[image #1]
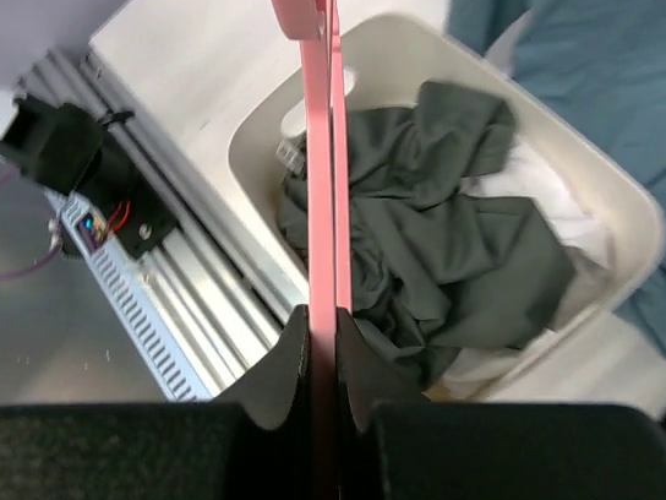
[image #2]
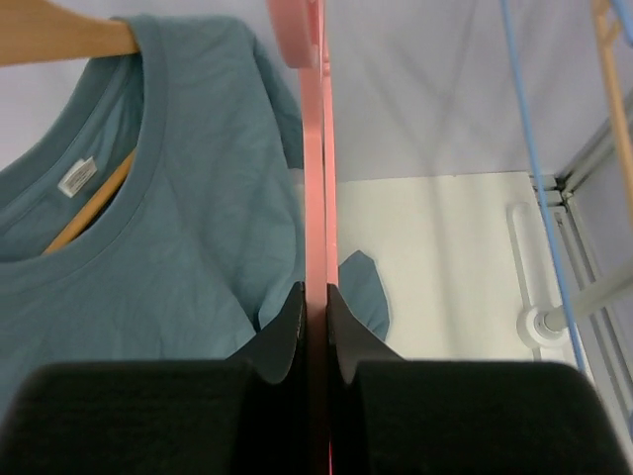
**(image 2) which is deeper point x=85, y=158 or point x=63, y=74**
point x=63, y=74

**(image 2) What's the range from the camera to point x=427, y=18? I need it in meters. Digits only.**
0.385

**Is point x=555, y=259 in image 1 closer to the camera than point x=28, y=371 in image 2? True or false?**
false

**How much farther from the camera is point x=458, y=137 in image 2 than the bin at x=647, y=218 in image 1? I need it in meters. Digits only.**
0.253

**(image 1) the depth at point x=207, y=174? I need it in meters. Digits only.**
0.551

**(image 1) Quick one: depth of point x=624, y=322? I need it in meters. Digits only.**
0.377

